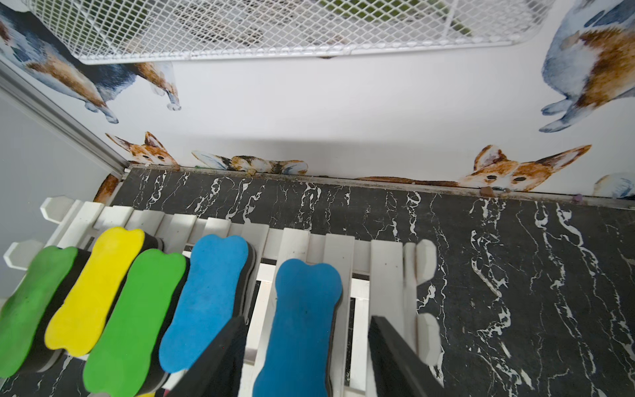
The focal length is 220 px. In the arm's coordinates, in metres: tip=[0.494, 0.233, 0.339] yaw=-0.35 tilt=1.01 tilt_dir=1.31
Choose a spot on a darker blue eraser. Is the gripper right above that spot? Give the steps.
Darker blue eraser: at (302, 319)
Where the gripper would land: (324, 332)
Offset right in the picture: about -0.012 m
Offset up in the picture: about 0.005 m
Picture right, in the arm's axes = (cos(yaw), sin(yaw)) = (cos(-0.35), sin(-0.35)) = (0.939, -0.343)
Picture up, in the arm's axes = (-sin(yaw), cos(yaw)) = (0.343, 0.939)
Move = offset right * picture right + offset up * picture up = -0.012 * (0.939, -0.343) + 0.005 * (0.343, 0.939) = (-0.010, 0.009) m
New position = tip + move = (0.494, 0.233) + (-0.010, 0.009) = (0.484, 0.242) m
Distance to move = sqrt((-0.010)^2 + 0.009^2) = 0.013 m
Lined up (within 0.02 m)? 0.013 < 0.02, so yes
